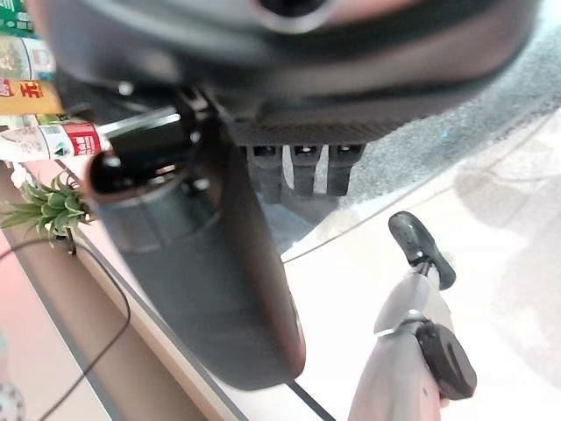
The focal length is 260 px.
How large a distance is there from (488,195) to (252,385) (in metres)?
0.57

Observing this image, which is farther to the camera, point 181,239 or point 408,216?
point 408,216

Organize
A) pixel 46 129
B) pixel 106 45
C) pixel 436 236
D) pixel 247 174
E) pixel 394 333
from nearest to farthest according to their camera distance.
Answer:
pixel 106 45, pixel 247 174, pixel 394 333, pixel 46 129, pixel 436 236

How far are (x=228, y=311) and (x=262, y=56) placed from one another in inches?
2.08

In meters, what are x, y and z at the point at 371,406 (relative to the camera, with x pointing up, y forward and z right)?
(-0.161, 0.224, 0.078)

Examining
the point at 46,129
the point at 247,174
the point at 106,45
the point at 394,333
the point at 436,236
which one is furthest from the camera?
the point at 436,236

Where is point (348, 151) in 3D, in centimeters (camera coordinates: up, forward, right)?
(3.1, 12.3, 3.2)

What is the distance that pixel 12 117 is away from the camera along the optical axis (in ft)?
1.21

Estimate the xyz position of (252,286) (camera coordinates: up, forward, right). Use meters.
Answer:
(-0.016, 0.063, -0.007)

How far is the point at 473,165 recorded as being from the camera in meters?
0.48

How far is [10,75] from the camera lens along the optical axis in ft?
1.11

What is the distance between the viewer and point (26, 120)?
0.38 metres

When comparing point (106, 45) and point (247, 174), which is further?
point (247, 174)

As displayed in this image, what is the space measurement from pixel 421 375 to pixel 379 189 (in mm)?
408

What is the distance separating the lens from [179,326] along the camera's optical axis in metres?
0.06

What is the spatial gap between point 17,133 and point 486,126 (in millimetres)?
744

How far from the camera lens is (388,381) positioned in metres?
0.24

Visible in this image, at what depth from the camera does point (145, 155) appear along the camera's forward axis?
2.00 inches

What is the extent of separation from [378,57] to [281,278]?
0.06 m

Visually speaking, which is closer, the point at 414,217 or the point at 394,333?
the point at 394,333

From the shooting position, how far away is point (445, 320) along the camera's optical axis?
0.39 m

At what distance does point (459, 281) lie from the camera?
56.3 cm

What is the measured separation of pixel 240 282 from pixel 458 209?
0.60 meters
